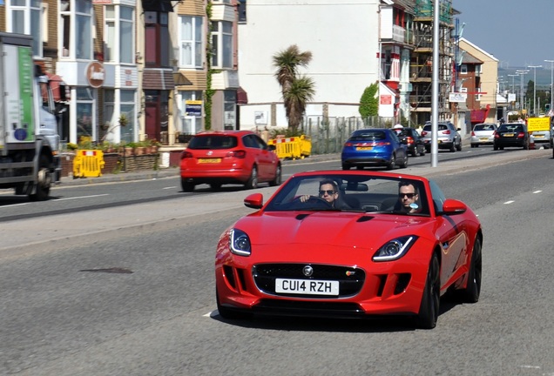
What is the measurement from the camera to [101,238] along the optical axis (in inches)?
612

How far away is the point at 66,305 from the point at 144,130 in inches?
1736

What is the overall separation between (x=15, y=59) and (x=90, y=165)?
12115 mm

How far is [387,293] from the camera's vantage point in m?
8.42

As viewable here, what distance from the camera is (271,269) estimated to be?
28.1 ft

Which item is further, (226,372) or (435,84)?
(435,84)

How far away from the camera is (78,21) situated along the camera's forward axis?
45969 mm

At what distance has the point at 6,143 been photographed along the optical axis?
25.0 meters

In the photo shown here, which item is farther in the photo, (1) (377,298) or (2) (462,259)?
(2) (462,259)

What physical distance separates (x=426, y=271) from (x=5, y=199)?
789 inches

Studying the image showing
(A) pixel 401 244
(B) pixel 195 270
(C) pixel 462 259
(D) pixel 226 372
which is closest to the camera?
(D) pixel 226 372

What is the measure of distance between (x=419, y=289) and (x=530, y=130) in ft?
214

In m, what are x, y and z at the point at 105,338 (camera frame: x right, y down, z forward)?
(-1.29, 1.13, 8.52)

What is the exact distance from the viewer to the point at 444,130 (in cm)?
6806

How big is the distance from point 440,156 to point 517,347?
171 feet

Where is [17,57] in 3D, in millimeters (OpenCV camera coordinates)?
(-5781, -2924, 25297)

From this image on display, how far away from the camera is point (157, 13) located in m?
53.6

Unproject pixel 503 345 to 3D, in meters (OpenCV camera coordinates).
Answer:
(1.65, 1.15, 8.27)

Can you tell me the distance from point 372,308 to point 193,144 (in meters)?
22.1

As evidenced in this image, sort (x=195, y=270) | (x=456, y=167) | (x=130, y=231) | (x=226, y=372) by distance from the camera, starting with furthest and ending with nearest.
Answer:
(x=456, y=167), (x=130, y=231), (x=195, y=270), (x=226, y=372)

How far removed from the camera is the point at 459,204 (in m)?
9.77

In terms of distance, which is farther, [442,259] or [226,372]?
[442,259]

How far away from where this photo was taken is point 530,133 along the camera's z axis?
7075 cm
